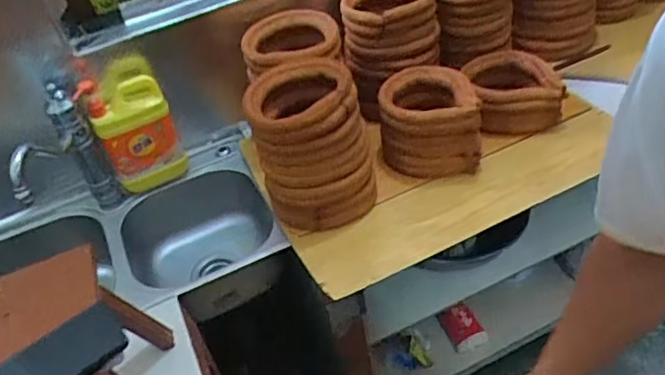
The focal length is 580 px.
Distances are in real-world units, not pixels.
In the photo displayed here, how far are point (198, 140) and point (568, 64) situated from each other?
2.996ft

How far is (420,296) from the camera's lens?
1.29 metres

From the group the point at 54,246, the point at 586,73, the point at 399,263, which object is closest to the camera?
the point at 399,263

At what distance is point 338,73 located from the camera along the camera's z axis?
108.5 centimetres

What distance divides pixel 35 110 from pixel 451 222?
0.93 metres

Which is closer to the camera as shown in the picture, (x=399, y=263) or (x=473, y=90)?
(x=399, y=263)

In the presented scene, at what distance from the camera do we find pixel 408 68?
1.20 m

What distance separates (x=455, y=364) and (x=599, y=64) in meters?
0.86

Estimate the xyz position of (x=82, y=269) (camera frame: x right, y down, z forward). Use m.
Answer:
(-0.357, 0.117, 0.826)

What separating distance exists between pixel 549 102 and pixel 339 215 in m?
0.54

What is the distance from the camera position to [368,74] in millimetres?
1235

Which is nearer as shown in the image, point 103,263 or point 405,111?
point 405,111

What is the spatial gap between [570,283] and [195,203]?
39.05 inches

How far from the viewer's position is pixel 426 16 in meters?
1.19

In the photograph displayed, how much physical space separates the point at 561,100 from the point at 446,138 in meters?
0.31

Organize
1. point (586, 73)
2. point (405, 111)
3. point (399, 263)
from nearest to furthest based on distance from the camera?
point (399, 263)
point (405, 111)
point (586, 73)

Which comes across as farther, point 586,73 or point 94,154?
point 586,73

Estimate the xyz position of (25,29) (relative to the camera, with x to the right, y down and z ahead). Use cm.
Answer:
(-57.9, -29.8, 109.5)

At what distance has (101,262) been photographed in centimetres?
128.7

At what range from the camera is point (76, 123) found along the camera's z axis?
1.13 meters

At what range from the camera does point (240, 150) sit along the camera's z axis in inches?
52.91

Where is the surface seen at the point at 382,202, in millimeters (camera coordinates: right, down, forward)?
(99, 30, 1149)

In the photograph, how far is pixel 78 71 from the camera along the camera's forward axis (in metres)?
1.15
